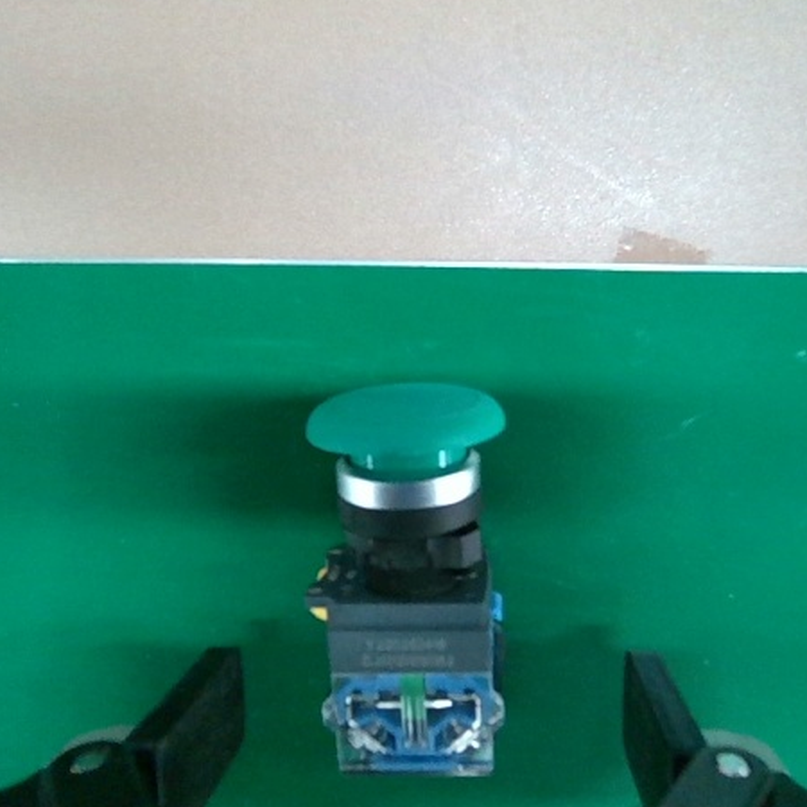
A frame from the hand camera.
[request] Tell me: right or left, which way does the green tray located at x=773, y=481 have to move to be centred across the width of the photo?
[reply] left
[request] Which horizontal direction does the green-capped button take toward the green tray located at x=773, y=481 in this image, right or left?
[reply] right
